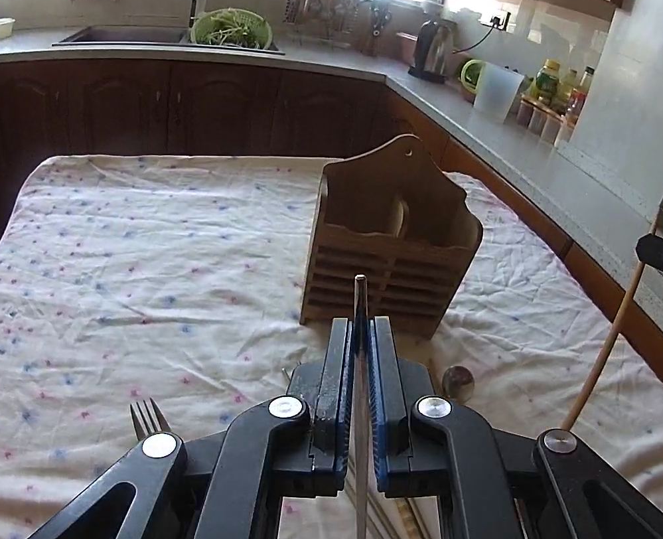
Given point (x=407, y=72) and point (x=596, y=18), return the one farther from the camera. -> point (x=407, y=72)
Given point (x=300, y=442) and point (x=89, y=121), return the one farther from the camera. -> point (x=89, y=121)
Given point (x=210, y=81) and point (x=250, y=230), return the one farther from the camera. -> point (x=210, y=81)
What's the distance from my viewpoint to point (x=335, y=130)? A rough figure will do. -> approx. 137 cm
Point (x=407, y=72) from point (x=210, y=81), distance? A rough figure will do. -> approx. 74 cm
